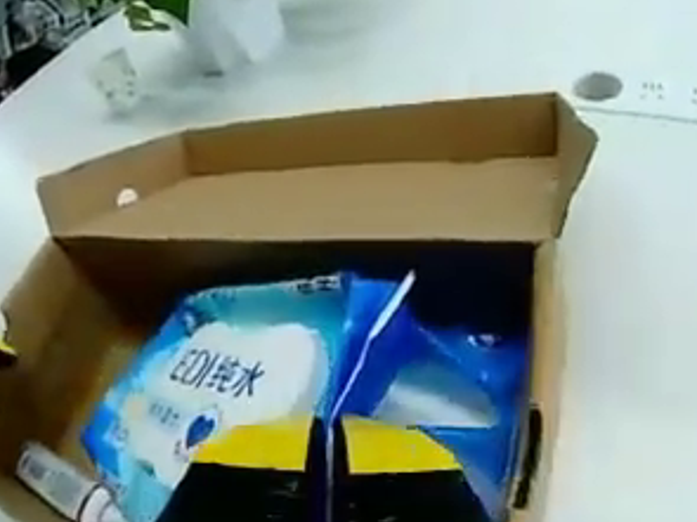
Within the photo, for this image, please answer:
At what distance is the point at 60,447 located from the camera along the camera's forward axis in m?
0.278

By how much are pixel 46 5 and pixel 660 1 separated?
223.47 inches

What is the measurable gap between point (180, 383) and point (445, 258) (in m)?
0.110

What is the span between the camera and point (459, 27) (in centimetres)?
48.5

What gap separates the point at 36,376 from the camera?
0.906 feet

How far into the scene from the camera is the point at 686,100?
296mm

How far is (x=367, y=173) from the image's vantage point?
319mm

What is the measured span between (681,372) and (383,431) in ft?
0.557

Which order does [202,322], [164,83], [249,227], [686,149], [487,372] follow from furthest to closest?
[164,83] → [686,149] → [249,227] → [202,322] → [487,372]

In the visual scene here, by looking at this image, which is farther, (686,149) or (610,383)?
(686,149)

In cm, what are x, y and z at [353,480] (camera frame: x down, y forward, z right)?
(3.9, 8.3, 0.1)

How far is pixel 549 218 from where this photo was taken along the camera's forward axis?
0.177m

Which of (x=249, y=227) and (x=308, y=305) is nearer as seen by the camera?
(x=308, y=305)

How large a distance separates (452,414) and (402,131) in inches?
8.38

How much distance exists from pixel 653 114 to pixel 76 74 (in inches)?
45.81

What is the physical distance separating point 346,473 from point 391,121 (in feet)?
0.907

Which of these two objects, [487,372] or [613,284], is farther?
[613,284]

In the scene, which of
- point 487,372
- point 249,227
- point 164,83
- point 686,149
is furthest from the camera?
point 164,83

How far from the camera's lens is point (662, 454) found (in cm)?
17.3

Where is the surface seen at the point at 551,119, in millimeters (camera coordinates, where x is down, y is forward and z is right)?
(-83, 279, 126)

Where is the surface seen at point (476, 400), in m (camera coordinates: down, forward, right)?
(0.050, 0.167, 0.044)

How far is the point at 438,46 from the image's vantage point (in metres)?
0.468

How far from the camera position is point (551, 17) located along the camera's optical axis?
0.436 metres
